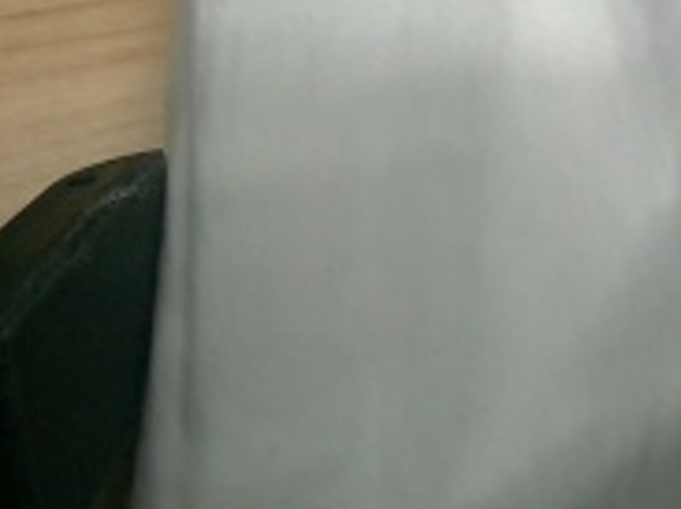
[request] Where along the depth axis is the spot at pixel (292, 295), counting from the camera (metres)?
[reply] About 0.097 m
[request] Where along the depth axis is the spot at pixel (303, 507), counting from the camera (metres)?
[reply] About 0.091 m
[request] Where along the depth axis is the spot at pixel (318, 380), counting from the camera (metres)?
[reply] About 0.095 m
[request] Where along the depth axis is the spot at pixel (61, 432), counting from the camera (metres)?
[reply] About 0.076 m
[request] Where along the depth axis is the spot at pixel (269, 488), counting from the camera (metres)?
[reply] About 0.092 m
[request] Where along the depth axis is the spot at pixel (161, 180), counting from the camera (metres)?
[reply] About 0.100 m
